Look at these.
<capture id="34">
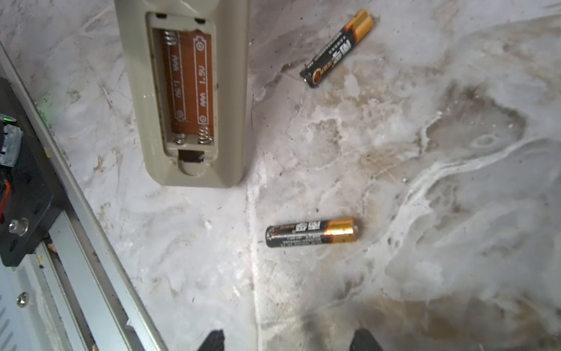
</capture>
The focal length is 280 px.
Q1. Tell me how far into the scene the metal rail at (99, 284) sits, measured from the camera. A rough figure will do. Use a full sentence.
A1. The depth of the metal rail at (99, 284) is 19 centimeters.

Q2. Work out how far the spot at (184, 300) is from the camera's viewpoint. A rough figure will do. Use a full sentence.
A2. The distance between the lens and the spot at (184, 300) is 16 centimeters.

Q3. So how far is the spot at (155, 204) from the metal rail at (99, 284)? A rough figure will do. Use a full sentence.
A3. The metal rail at (99, 284) lies at a distance from the spot at (155, 204) of about 7 centimeters.

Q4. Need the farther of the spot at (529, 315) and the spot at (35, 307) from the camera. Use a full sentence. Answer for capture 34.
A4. As for the spot at (529, 315) and the spot at (35, 307), the farther away is the spot at (35, 307).

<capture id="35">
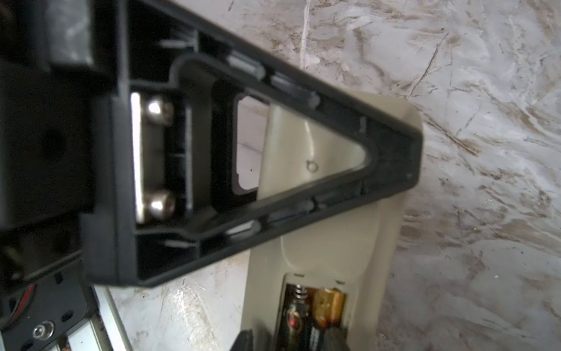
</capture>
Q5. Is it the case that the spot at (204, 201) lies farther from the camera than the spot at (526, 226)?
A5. No

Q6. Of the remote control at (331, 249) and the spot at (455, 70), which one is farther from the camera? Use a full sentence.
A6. For the spot at (455, 70) versus the remote control at (331, 249), the deeper object is the spot at (455, 70).

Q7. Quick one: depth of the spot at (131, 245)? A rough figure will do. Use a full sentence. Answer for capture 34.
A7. The camera is separated from the spot at (131, 245) by 19 centimeters.

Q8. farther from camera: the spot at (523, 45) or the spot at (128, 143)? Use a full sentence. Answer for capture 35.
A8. For the spot at (523, 45) versus the spot at (128, 143), the deeper object is the spot at (523, 45).

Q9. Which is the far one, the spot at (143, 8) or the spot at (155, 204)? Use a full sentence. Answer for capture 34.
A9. Of the spot at (143, 8) and the spot at (155, 204), the one farther from the camera is the spot at (155, 204).

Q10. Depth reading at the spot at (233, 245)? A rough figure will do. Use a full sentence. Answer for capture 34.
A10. Looking through the camera, the spot at (233, 245) is about 15 centimeters away.

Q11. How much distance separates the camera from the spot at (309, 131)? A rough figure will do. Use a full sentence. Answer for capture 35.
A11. The spot at (309, 131) lies at roughly 8 centimeters from the camera.

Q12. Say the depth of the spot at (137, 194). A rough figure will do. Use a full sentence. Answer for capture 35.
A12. The spot at (137, 194) appears at a camera distance of 7 centimeters.

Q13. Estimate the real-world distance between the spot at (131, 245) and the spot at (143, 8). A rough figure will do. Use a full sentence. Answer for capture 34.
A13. The spot at (131, 245) and the spot at (143, 8) sit about 14 centimeters from each other.

